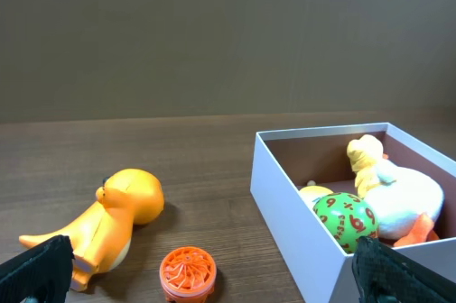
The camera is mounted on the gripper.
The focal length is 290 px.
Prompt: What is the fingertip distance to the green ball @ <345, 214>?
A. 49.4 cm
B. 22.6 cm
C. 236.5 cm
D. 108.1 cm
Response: B.

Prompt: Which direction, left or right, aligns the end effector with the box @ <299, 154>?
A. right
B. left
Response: A.

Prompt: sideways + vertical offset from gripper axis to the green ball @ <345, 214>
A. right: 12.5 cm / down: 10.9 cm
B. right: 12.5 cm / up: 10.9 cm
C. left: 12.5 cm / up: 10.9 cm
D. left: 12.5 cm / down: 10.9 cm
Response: A.

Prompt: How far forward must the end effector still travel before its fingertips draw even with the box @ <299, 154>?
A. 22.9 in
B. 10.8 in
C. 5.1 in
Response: B.

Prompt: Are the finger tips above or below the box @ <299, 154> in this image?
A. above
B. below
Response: B.

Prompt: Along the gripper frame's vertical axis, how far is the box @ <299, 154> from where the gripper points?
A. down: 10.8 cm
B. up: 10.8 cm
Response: A.

